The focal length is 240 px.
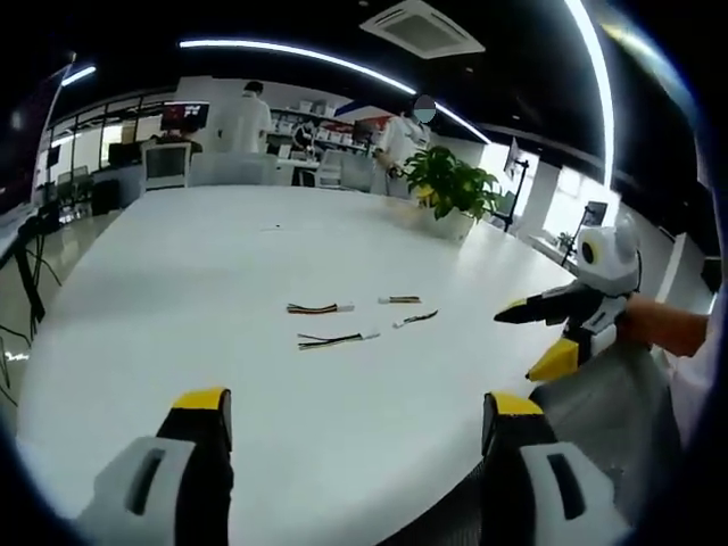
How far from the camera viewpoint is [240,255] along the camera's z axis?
39.4 cm

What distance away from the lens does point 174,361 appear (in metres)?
0.179

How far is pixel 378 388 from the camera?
0.228 m

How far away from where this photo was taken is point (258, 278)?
34.7cm

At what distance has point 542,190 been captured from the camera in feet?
12.699

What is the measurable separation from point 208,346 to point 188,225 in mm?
406

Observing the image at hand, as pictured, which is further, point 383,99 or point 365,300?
point 383,99

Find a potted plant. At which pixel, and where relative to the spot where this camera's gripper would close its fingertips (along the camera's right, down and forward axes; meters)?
(452, 187), offset (0.307, -0.372, 0.608)

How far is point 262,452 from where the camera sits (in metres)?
0.140

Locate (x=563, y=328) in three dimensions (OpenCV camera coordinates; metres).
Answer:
(0.514, 0.118, 0.445)

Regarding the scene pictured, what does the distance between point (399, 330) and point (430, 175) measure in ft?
2.136

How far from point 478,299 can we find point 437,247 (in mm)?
294

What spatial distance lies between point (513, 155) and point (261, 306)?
233.4 cm

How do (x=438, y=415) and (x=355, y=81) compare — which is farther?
(x=355, y=81)

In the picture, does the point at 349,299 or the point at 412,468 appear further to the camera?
the point at 349,299

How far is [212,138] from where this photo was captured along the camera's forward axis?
2400 mm

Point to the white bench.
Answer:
[228, 262]

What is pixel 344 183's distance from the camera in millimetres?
2814

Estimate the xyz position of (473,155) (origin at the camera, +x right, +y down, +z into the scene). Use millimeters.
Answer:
(2936, -3337, 5209)
